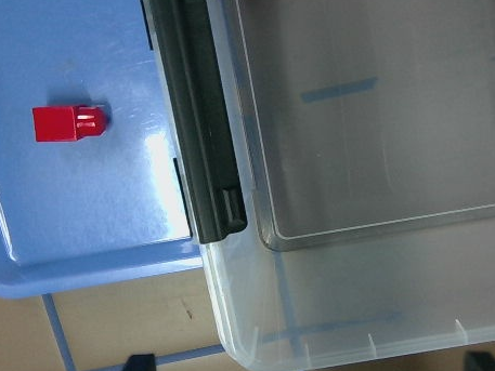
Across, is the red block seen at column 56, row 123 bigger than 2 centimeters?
Yep.
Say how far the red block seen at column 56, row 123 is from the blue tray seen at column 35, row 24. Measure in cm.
roughly 9.6 centimeters
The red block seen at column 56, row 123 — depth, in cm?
Around 44.4 centimeters.
